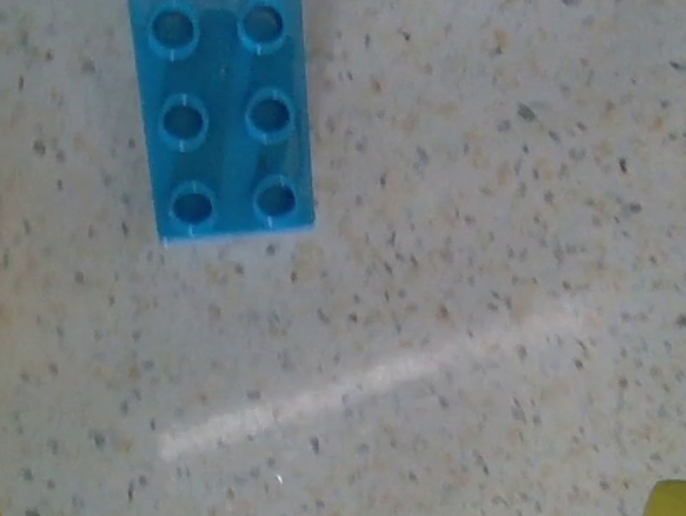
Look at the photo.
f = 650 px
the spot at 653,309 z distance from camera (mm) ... 176
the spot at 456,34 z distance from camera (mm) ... 147
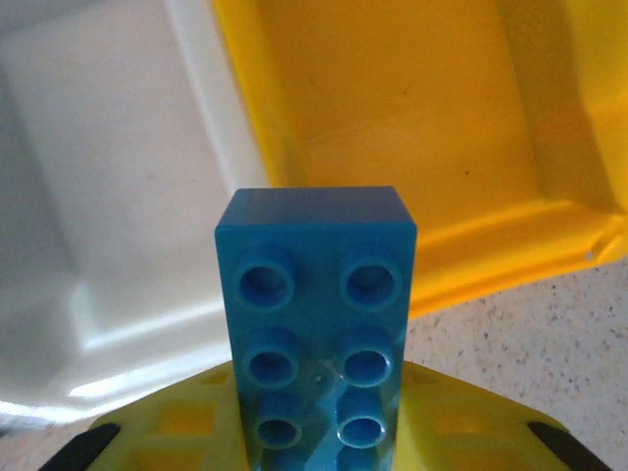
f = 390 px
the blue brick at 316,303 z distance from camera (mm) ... 69
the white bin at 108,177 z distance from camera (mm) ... 177
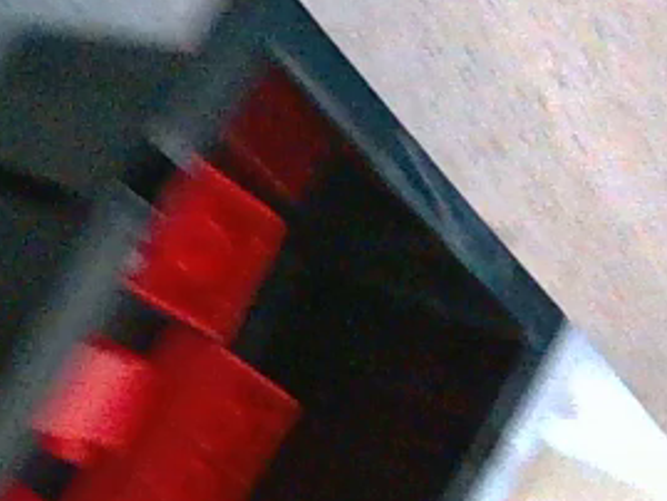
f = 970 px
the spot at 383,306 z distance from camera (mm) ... 242
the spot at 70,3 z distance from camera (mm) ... 208
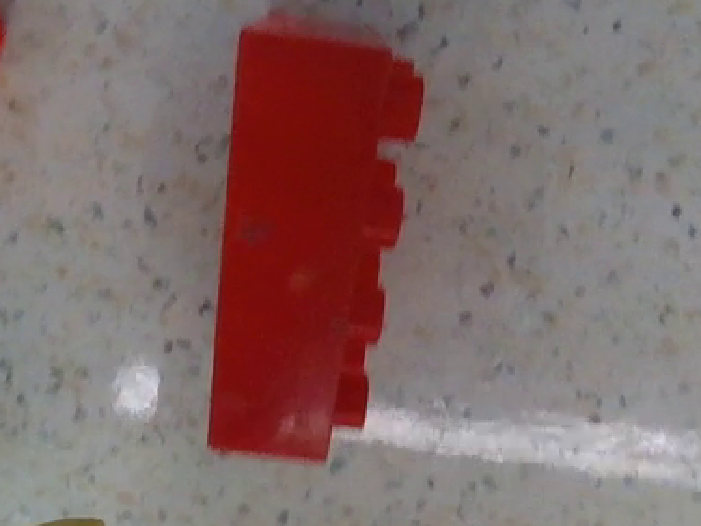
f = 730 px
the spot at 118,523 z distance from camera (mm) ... 157
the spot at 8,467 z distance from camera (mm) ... 151
